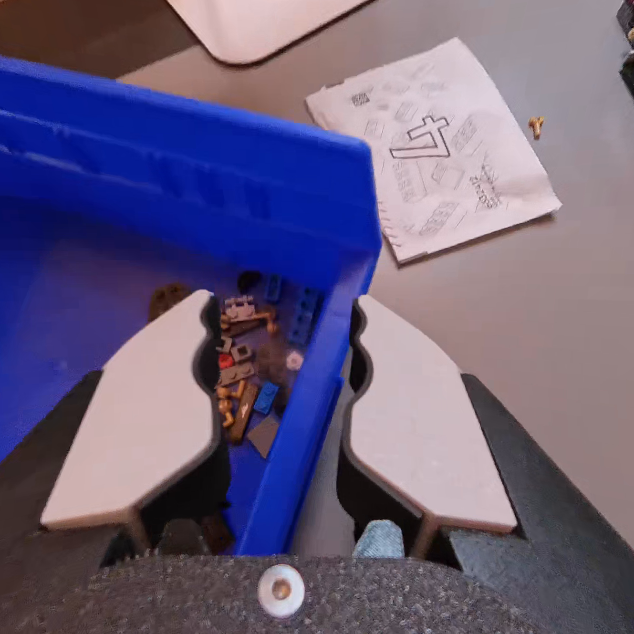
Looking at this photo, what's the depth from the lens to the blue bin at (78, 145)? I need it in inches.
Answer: 6.7 inches
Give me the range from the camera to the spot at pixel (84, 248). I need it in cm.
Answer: 23.0 centimetres
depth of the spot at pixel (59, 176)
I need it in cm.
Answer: 19.8 centimetres
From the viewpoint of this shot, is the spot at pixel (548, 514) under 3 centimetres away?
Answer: No
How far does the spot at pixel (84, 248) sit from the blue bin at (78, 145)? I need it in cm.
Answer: 7.9 centimetres
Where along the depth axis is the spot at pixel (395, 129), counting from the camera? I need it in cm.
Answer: 24.9 centimetres
